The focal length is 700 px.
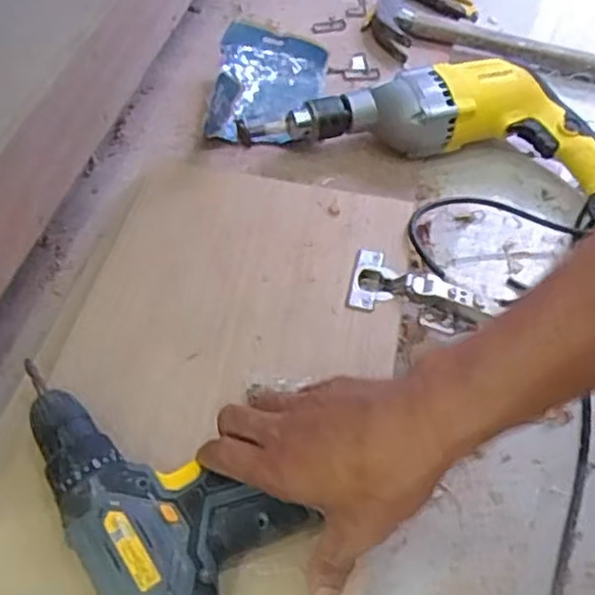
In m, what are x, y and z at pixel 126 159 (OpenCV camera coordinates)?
(-0.176, -0.142, 0.711)

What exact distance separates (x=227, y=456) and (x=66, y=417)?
11.3 centimetres

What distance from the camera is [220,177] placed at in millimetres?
647

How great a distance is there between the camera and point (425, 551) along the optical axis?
49.9 centimetres

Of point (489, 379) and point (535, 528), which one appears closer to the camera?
point (489, 379)

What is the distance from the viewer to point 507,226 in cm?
69.3

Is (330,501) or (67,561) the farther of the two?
(67,561)

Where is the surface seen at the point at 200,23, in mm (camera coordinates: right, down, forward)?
(-117, -329, 829)

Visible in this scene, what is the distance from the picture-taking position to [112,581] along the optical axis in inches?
15.60

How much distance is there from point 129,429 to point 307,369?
137 mm

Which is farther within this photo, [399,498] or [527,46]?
[527,46]

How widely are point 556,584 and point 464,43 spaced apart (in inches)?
23.59

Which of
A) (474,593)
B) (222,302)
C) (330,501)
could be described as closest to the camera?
(330,501)

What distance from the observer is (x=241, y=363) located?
531mm

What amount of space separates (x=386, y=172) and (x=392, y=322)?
0.223 metres

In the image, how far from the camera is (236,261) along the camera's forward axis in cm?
57.8

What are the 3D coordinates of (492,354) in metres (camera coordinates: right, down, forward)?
(0.093, 0.027, 0.343)

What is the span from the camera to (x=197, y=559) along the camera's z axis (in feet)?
1.339

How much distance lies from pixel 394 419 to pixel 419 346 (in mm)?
251

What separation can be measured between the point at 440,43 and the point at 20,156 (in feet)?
1.816

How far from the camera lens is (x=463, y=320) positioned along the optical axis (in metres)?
0.573

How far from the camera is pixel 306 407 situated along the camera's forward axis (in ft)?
1.329

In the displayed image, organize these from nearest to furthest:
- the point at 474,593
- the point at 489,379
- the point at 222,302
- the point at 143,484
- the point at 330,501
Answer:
the point at 489,379 → the point at 330,501 → the point at 143,484 → the point at 474,593 → the point at 222,302
